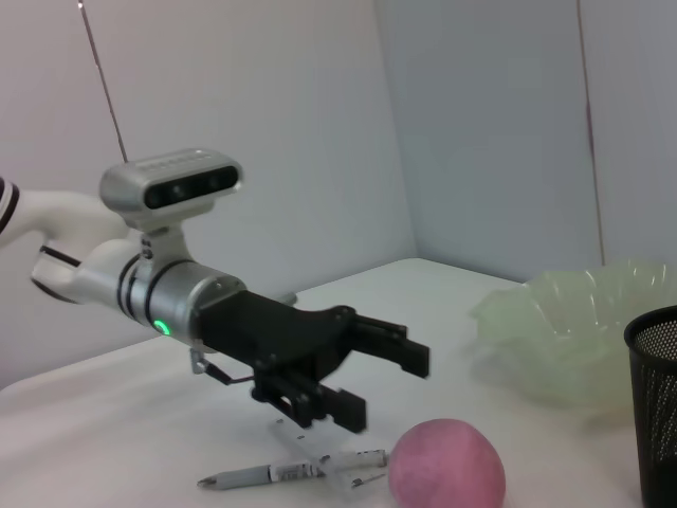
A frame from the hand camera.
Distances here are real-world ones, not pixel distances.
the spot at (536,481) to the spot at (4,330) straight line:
662 millimeters.
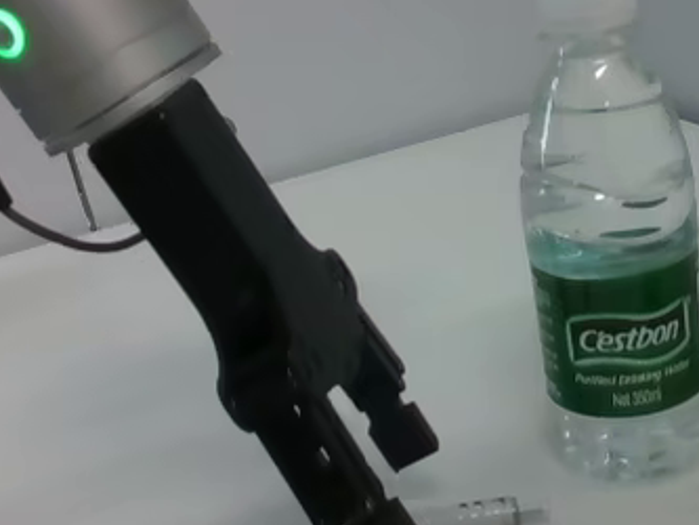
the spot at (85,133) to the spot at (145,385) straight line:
275 millimeters.
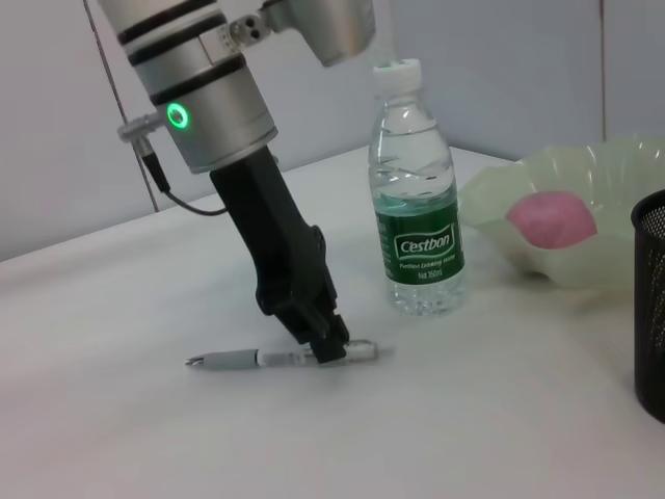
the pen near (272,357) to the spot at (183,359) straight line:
78 millimeters.
